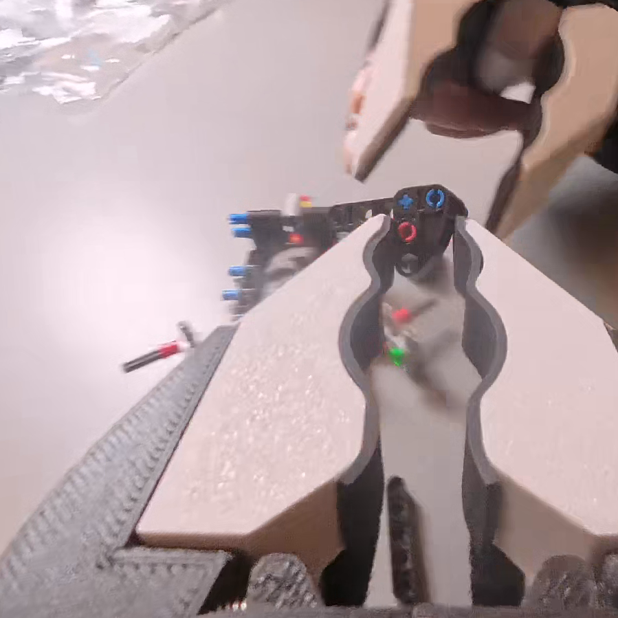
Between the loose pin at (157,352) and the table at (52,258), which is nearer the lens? the loose pin
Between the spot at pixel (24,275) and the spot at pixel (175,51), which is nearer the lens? the spot at pixel (24,275)
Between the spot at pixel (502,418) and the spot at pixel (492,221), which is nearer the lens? the spot at pixel (502,418)
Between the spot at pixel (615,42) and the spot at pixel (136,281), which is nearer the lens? the spot at pixel (615,42)
